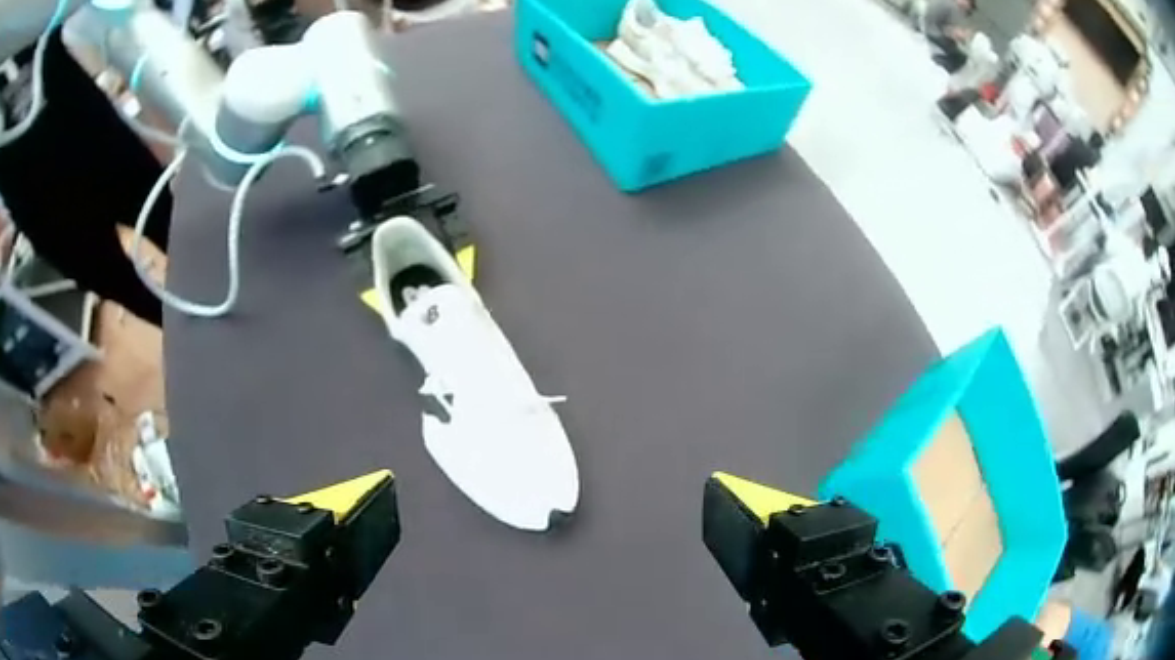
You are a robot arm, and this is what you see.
### From this photo, how wide is the shoe at (497,439)? Give it in cm. No need to be exact.
9 cm

### dist the shoe at (497,439) to the dark insole at (421,275)? Give it in cm. No need to be exact.
18 cm

### In this picture, how far from the camera is the dark insole at (421,275)? Give it in cm. No need to be exact.
41 cm

